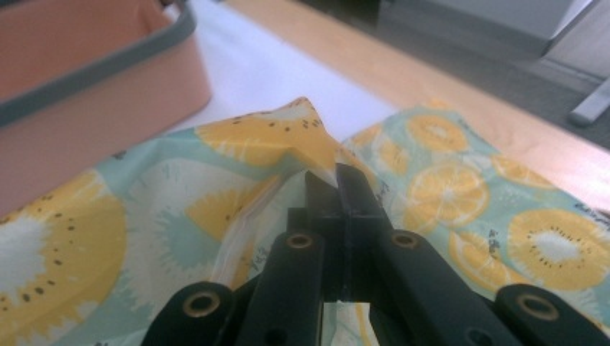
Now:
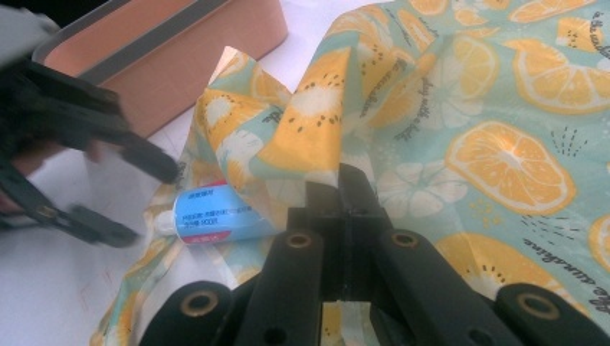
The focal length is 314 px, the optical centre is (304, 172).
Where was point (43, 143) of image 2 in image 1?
out of view
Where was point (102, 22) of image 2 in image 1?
out of view
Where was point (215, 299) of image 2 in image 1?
on the gripper
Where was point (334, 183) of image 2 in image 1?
moved
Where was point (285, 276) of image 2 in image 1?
on the gripper
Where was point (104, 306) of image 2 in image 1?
out of view
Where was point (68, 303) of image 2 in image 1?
out of view
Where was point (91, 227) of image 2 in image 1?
out of view
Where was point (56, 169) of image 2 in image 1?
out of view
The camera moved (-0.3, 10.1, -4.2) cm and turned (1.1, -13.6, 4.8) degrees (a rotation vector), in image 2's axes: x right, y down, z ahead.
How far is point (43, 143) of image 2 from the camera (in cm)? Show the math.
Match in image 1: out of view, so can't triangulate
Depth by eye ≈ 19.5 cm
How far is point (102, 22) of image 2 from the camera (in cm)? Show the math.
Match in image 1: out of view, so can't triangulate
Depth by eye ≈ 41.0 cm
